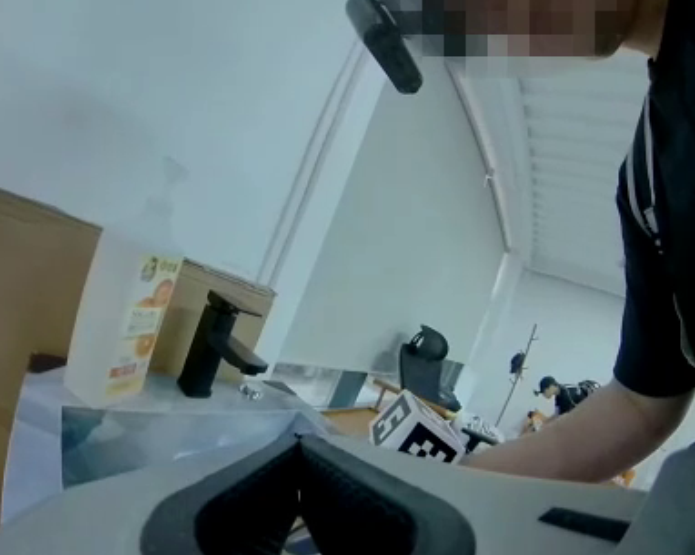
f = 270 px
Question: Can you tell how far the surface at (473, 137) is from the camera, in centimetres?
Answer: 206.5 cm

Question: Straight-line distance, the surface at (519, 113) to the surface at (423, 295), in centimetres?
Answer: 168.7 cm

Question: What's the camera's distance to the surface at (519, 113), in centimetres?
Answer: 192.6 cm

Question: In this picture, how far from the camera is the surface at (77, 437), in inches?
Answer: 7.9 in

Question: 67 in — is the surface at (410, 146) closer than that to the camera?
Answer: Yes

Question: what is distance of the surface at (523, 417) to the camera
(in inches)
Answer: 130.2 in

